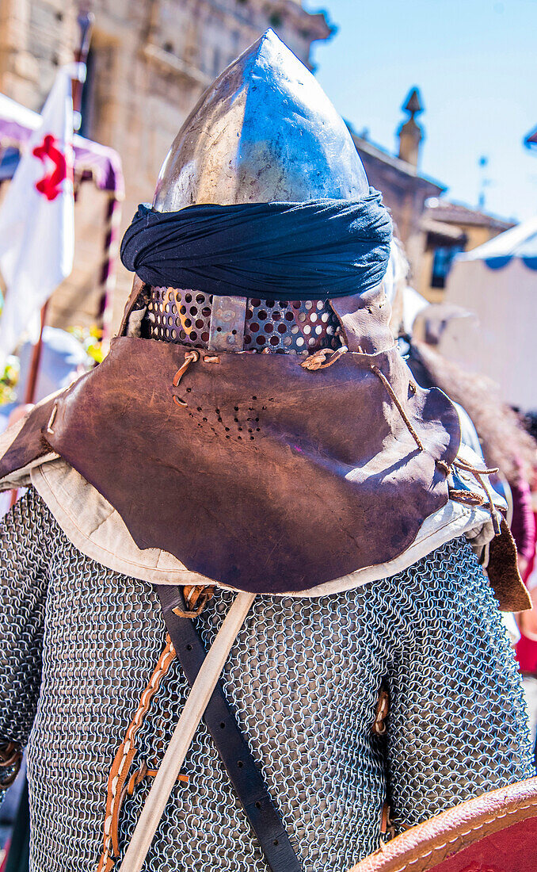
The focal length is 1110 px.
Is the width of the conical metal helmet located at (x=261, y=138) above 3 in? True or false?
True
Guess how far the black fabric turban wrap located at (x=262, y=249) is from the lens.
Roughly 40.9 in.
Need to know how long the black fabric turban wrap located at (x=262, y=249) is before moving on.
around 10.0 in
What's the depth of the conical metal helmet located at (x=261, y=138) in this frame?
Roughly 42.6 in.
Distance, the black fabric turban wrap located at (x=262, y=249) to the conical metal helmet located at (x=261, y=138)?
About 4.9 in, straight-line.
